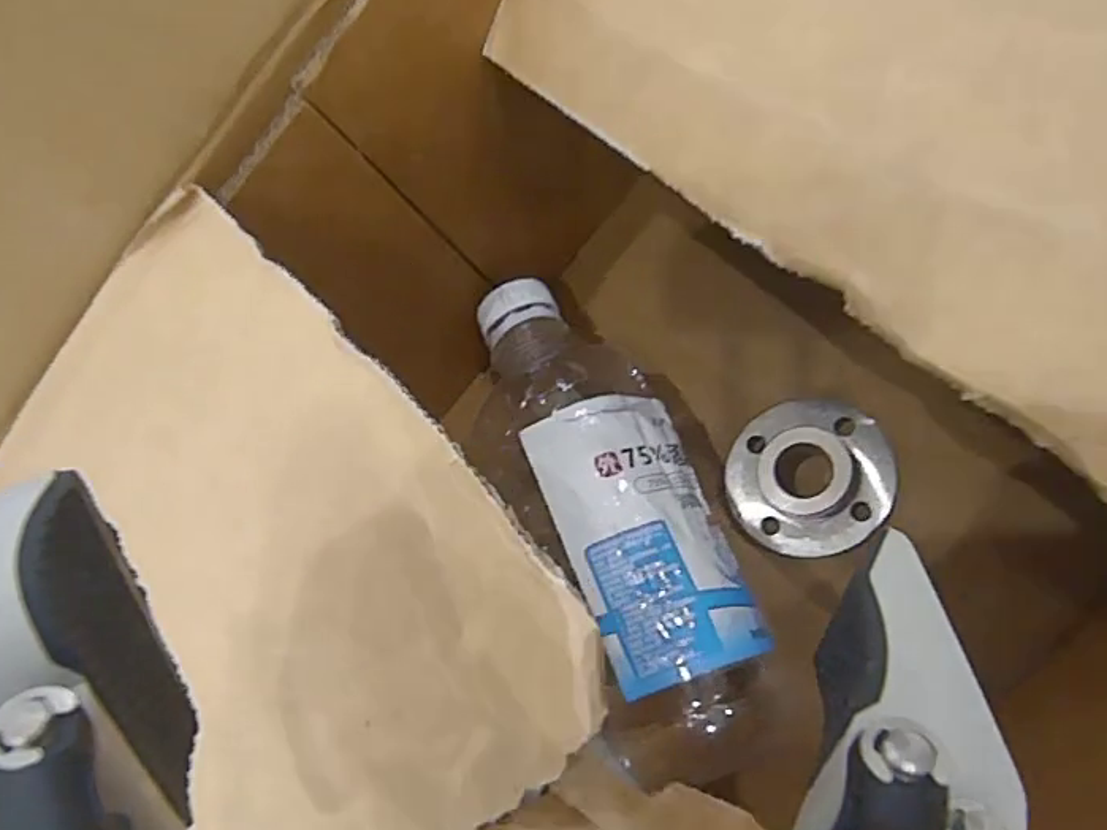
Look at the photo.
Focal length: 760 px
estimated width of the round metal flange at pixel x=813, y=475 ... 2.3 inches.
